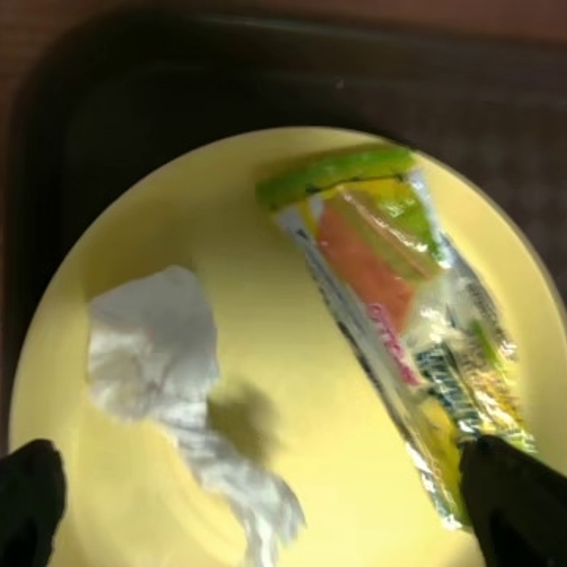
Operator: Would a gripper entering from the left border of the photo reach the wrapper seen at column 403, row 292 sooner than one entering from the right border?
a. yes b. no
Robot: b
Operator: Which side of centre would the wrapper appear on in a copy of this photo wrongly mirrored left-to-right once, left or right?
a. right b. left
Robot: b
